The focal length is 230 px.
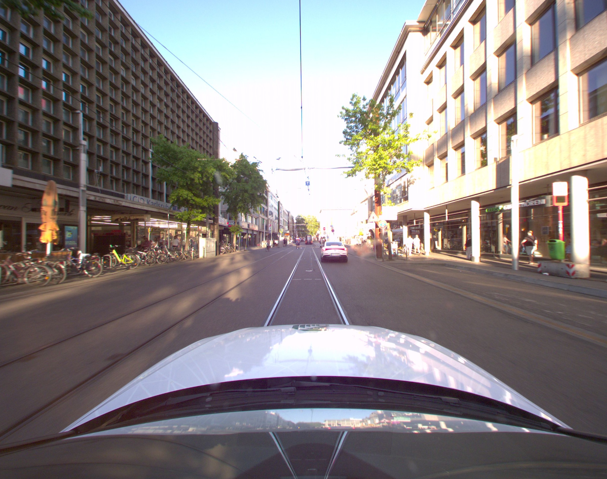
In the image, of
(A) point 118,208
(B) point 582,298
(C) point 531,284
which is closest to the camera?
(B) point 582,298

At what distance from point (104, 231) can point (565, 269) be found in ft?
97.8

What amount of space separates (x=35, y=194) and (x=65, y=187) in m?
1.07

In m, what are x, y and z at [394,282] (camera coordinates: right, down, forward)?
(3.08, 1.57, 8.11)

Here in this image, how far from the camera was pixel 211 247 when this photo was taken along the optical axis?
1959 cm

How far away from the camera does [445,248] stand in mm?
23503

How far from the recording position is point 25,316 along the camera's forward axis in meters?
4.63

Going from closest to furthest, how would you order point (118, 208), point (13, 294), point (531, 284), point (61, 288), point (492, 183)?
point (13, 294) < point (61, 288) < point (531, 284) < point (492, 183) < point (118, 208)

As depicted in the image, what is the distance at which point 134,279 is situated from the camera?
881 centimetres

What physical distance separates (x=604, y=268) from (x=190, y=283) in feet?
57.7

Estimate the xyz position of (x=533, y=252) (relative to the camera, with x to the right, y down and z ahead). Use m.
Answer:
(11.96, 0.76, 12.04)

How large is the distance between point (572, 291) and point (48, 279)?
15923 mm

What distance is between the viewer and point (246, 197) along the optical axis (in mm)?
24901

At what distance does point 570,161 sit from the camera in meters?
8.25

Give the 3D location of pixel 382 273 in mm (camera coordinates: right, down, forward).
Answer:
(3415, 1597, 10411)

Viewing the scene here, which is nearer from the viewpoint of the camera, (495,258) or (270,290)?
(270,290)

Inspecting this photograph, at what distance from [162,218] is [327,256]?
15624mm

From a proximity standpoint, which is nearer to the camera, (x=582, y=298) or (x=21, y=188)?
(x=582, y=298)

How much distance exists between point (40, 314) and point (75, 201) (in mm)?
9573

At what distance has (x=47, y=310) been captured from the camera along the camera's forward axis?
5.07 meters

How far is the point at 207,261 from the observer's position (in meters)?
16.4

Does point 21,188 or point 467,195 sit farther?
point 467,195

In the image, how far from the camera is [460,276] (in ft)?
30.1
